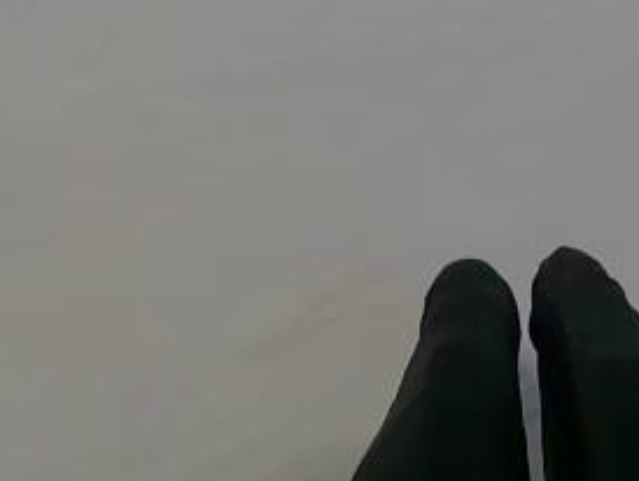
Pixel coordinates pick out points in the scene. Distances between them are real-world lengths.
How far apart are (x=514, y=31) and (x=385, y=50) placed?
0.029 metres

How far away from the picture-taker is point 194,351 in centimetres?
16.4

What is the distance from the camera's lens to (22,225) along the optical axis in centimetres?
18.0

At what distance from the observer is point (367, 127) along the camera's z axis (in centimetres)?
19.0

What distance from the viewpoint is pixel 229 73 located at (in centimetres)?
19.8

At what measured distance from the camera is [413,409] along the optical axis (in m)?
0.077

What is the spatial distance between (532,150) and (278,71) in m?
0.055

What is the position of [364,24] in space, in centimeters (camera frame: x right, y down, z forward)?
(1.0, -4.7, 20.4)

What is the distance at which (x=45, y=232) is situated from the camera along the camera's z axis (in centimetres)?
17.9

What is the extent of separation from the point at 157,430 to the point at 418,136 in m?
0.075

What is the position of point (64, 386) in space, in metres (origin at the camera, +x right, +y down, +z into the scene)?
(-0.041, 0.023, 0.161)

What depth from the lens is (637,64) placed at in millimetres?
196

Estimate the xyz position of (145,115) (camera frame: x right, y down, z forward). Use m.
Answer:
(-0.034, -0.025, 0.193)

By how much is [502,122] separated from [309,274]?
2.04 inches

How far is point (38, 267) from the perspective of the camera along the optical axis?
17.5cm

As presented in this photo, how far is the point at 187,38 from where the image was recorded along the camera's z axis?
203 mm

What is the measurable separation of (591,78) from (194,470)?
0.366 ft
